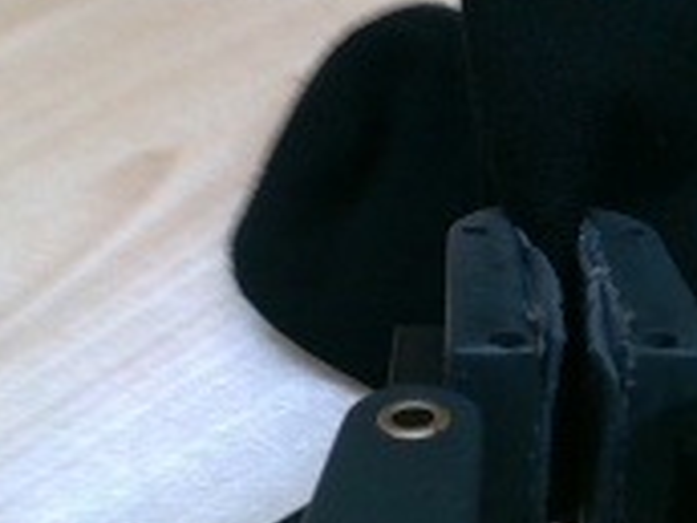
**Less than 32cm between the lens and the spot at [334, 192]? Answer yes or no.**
Yes

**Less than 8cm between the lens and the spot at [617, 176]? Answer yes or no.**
No

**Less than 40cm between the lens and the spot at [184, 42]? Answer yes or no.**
Yes

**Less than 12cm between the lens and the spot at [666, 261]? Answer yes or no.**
Yes

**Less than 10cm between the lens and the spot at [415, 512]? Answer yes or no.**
Yes

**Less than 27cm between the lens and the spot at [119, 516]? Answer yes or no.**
Yes

